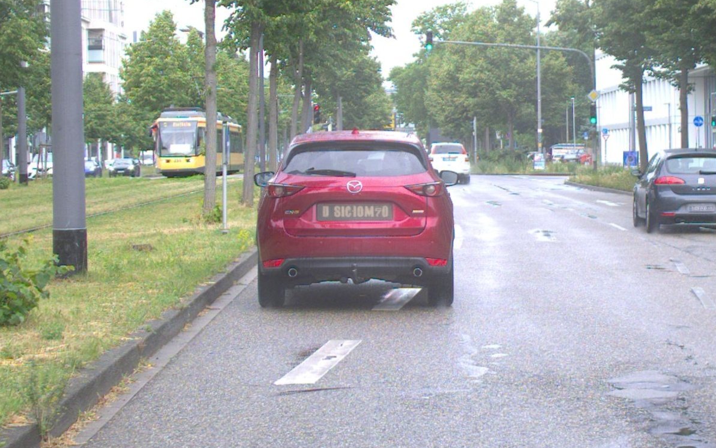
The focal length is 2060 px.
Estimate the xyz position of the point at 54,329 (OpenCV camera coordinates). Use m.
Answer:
(-2.18, 0.75, 14.91)

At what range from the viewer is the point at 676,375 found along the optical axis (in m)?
13.6

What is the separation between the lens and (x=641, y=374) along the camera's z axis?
13.5 m

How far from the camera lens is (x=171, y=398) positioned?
12494 millimetres

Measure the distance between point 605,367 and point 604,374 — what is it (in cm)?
50

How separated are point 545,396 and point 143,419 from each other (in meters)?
2.49

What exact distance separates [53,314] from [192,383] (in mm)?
3241

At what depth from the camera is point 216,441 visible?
10.6 m

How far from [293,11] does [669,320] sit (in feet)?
94.9

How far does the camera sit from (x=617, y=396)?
12.4m

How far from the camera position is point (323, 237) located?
59.6 ft

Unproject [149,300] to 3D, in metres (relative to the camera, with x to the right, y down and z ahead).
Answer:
(-1.81, 0.66, 17.92)

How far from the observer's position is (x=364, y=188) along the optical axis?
18098mm

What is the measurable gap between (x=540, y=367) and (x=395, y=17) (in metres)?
61.5

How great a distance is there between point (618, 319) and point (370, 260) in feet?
7.35

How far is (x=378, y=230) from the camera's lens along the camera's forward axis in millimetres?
18107

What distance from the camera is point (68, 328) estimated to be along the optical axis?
46.8 feet

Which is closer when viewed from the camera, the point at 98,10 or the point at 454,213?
the point at 454,213

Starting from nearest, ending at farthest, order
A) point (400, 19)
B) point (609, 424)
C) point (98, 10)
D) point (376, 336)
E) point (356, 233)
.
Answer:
1. point (609, 424)
2. point (376, 336)
3. point (356, 233)
4. point (98, 10)
5. point (400, 19)

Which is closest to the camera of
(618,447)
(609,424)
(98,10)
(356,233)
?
(618,447)

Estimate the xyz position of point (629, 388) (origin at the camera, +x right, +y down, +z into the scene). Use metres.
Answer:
(1.70, 1.02, 12.84)

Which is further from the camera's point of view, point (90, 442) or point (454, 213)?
point (454, 213)

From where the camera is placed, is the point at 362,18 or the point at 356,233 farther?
the point at 362,18
